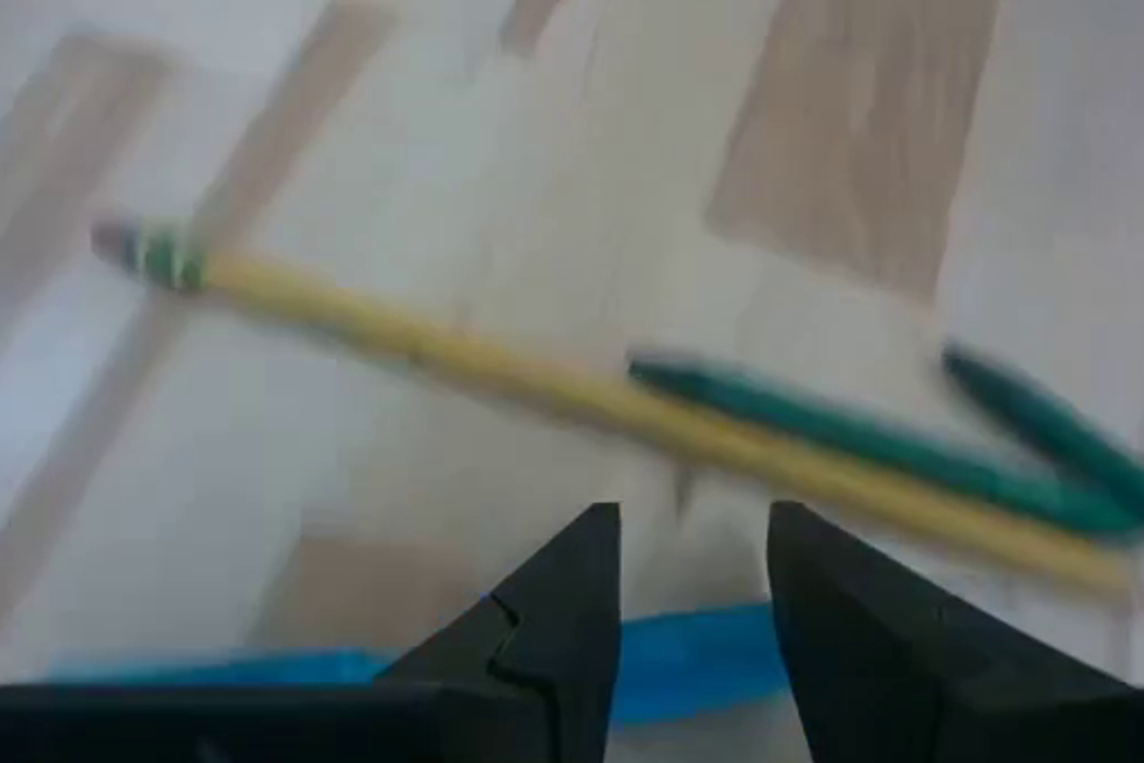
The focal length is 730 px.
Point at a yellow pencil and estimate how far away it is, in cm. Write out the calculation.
Location: (606, 402)
Endpoints: (95, 233), (1126, 574)
Size in the image = sqrt((1126 - 95)^2 + (574 - 233)^2) = 1086 px
Physical size ≈ 18.4 cm
Depth = focal length * physical size / size in the image = 730 * 18.4 / 1086 = 12.4 cm
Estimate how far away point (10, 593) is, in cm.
10.8
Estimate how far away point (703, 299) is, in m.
0.130
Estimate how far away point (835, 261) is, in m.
0.134
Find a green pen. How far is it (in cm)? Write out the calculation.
Location: (736, 393)
Endpoints: (631, 359), (1132, 528)
Size in the image = sqrt((1132 - 631)^2 + (528 - 359)^2) = 529 px
Physical size ≈ 8.8 cm
Depth = focal length * physical size / size in the image = 730 * 8.8 / 529 = 12.1 cm
